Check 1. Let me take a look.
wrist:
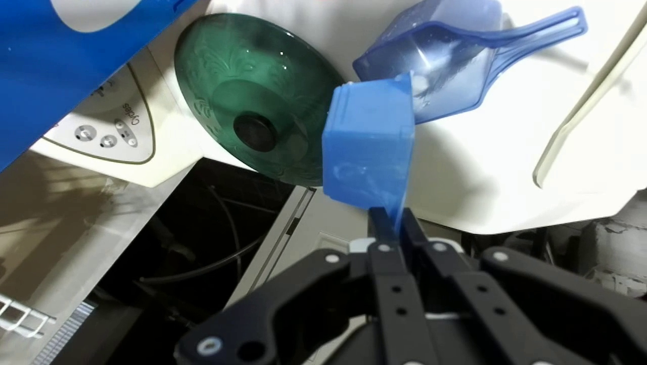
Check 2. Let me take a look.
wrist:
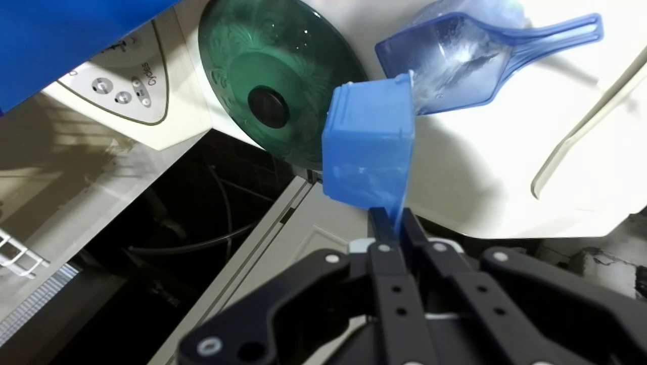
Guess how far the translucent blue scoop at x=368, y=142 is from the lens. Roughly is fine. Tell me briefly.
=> 155 mm or so.
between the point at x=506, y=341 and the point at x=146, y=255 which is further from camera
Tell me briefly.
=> Probably the point at x=146, y=255.
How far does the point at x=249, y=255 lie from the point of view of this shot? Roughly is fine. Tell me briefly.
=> That's 1578 mm.
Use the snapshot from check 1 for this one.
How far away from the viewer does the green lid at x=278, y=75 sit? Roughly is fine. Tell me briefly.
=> Somewhere near 359 mm.
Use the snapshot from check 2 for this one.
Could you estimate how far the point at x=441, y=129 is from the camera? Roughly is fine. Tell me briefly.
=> It's 371 mm away.
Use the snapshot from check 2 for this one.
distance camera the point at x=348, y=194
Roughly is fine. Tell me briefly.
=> Roughly 172 mm.
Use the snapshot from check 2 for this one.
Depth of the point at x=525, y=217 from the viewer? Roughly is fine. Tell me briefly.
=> Estimated at 424 mm.
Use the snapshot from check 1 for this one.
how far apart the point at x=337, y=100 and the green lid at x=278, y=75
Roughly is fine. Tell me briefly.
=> Around 198 mm, point to point.
